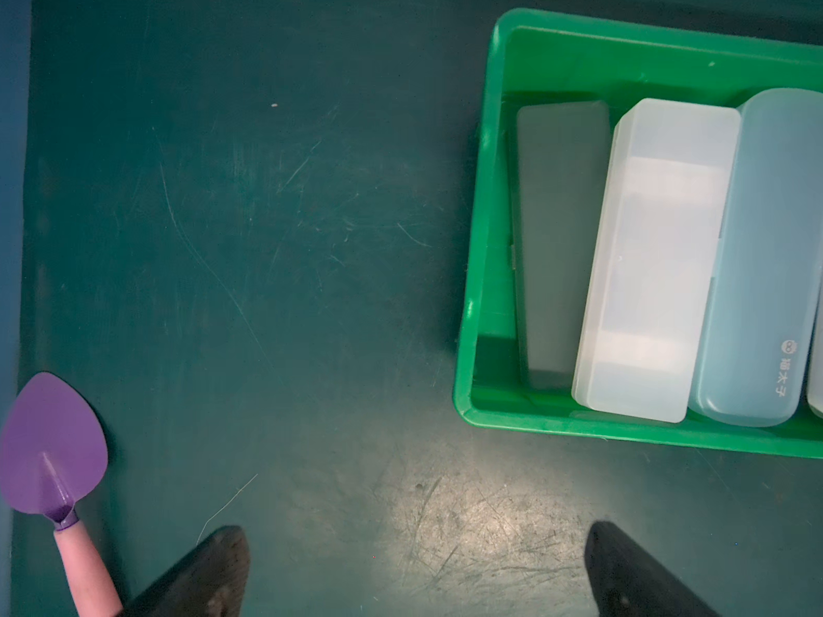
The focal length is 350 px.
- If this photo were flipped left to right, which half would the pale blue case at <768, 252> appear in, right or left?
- left
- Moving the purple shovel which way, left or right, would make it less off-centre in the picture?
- right
